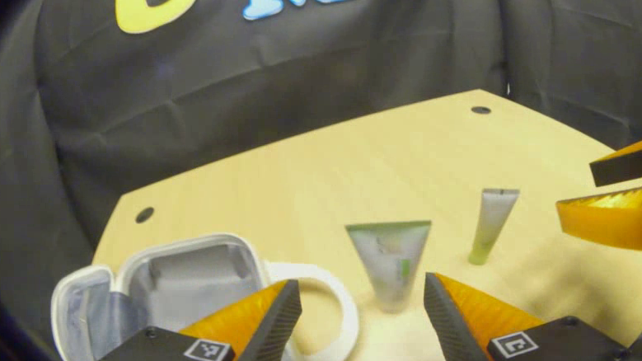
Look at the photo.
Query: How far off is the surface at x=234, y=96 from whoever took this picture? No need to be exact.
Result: Its depth is about 0.79 m.
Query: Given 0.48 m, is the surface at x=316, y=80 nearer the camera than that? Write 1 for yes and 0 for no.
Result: 0
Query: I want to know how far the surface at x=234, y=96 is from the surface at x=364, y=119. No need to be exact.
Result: It comes to 0.44 m.
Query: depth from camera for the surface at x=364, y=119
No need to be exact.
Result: Maybe 0.71 m.
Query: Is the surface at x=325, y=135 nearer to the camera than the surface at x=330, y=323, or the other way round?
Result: The surface at x=330, y=323 is nearer.
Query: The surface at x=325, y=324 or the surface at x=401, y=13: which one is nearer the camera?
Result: The surface at x=325, y=324 is in front.
